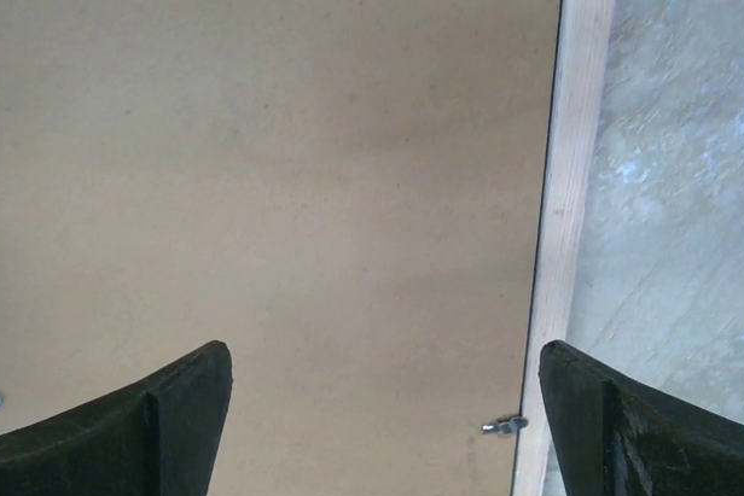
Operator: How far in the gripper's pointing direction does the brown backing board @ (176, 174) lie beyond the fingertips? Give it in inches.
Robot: 3.8 in
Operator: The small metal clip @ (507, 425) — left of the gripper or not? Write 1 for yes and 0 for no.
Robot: 0
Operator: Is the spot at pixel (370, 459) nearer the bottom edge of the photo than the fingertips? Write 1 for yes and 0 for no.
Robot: 1
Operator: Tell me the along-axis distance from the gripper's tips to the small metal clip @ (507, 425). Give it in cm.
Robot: 3.6 cm
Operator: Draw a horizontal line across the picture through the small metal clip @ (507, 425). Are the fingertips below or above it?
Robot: above
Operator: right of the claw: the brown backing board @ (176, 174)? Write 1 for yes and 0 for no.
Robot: 0
